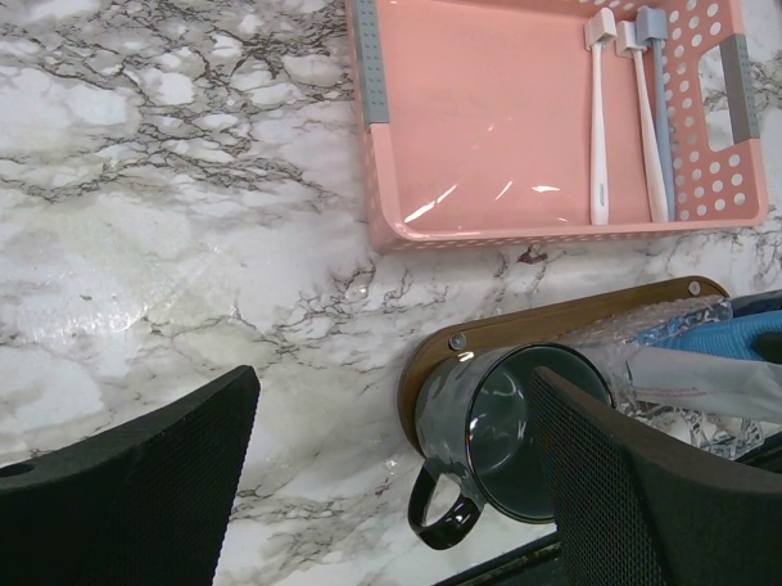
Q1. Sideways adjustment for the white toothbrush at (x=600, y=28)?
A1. Right by 15.8 centimeters

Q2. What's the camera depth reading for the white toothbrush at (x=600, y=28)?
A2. 40.5 centimeters

